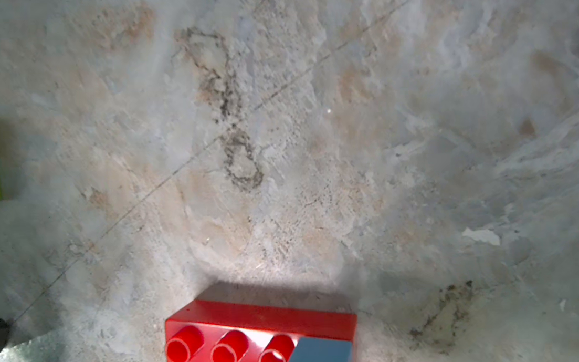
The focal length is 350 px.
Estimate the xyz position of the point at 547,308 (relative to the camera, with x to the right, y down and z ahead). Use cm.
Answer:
(8.1, 3.7, 10.3)

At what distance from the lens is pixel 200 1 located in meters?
0.123

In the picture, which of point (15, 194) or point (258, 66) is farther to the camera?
point (15, 194)

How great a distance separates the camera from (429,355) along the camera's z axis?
0.366 feet

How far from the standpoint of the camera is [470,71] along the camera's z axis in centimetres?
10.6

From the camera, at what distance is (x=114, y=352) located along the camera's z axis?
13.8cm

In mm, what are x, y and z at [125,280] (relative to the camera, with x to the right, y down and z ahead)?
(-62, 36, 135)

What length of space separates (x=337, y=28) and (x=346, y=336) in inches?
3.47

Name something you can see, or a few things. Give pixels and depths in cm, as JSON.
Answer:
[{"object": "red brick", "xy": [232, 355], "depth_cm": 11.1}]

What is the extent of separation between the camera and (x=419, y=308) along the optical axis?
0.367 feet

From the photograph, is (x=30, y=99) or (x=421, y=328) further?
(x=30, y=99)

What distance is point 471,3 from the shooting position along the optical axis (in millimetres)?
106

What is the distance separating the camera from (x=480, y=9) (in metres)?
0.105

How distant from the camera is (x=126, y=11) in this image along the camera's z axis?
0.129 m

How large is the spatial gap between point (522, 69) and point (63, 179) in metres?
0.158

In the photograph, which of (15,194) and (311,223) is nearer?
(311,223)

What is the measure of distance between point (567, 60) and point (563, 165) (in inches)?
1.07

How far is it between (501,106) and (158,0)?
0.112 meters
